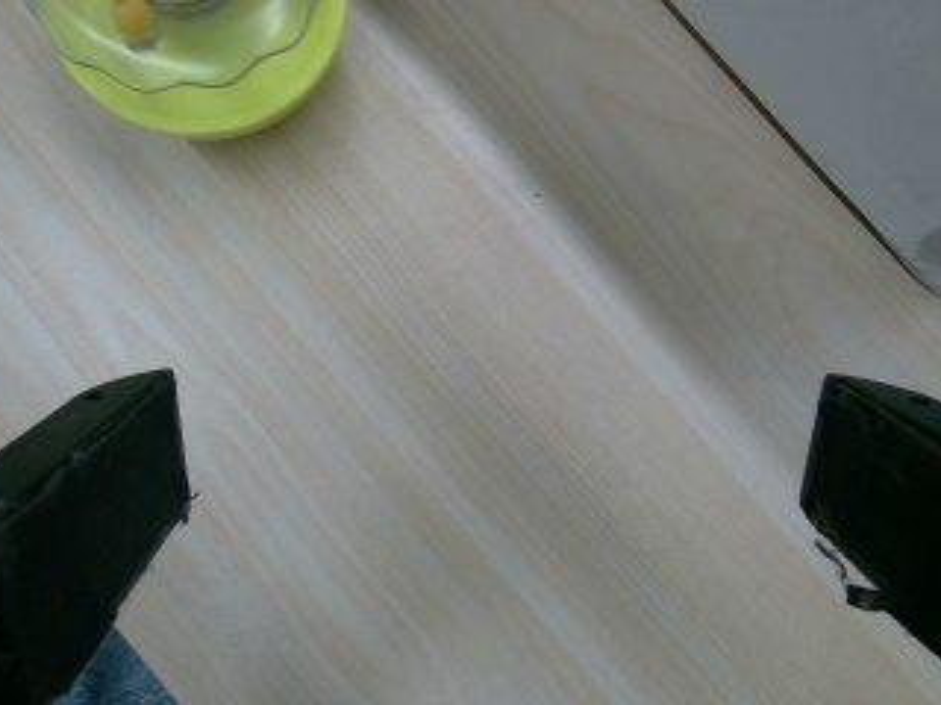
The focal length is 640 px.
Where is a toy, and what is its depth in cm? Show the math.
Location: (195, 60)
Edge pixels: (69, 69), (327, 69)
Span in the image = 327 - 69 = 258 px
Actual span: about 6.9 cm
Distance from the camera = focal length * actual span / span in the image = 640 * 6.9 / 258 = 17.1 cm
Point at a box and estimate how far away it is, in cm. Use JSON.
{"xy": [901, 133], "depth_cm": 18.2}
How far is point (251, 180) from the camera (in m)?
0.219
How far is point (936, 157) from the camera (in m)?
0.178
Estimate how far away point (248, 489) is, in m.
0.211
